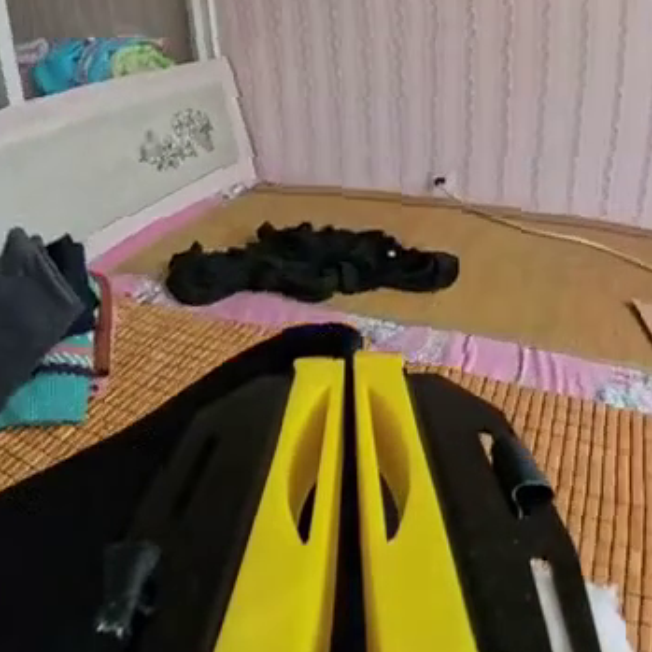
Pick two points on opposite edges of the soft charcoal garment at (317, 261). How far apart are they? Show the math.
True size ≈ 70.5 cm
Opposite edges: (168, 264), (456, 259)
Size in pixels = √((456 − 168)² + (264 − 259)²) = 288 px
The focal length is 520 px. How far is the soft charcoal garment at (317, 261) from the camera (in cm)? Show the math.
Depth = focal length × true size ÷ size in pixels = 520 × 70.5 ÷ 288 = 127.3 cm
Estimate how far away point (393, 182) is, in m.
1.750
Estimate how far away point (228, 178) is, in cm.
178.3
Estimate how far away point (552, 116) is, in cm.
141.9
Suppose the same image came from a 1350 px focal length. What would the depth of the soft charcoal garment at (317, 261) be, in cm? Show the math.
Depth = focal length × true size ÷ size in pixels = 1350 × 70.5 ÷ 288 = 330.5 cm
